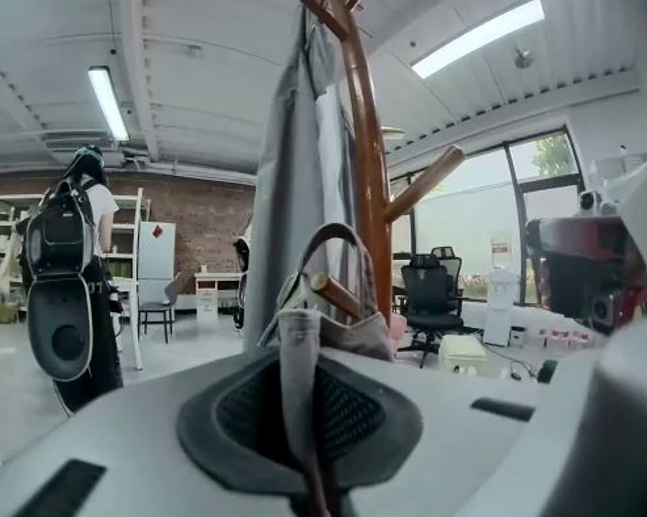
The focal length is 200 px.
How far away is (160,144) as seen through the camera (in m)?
2.397

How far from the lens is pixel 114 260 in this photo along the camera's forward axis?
2114 millimetres

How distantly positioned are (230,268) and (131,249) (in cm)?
177.5

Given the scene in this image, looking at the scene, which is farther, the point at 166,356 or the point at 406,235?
the point at 406,235

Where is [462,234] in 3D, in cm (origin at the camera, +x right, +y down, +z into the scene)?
(232.4, -38.6, 301.6)

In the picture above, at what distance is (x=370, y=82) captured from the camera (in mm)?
203

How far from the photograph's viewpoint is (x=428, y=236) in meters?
3.496

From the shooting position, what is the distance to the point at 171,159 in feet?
9.182

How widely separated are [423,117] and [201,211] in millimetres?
3967

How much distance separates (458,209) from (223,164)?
171.93 inches

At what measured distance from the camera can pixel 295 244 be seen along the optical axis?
0.225 meters

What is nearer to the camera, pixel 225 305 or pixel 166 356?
pixel 166 356

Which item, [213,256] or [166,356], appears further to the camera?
[213,256]

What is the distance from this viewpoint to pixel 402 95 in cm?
197.4

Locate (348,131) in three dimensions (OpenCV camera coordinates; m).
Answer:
(0.035, -0.159, 0.225)

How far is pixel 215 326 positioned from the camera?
2.576m

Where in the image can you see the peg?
[333,295]

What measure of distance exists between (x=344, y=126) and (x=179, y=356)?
2257 millimetres
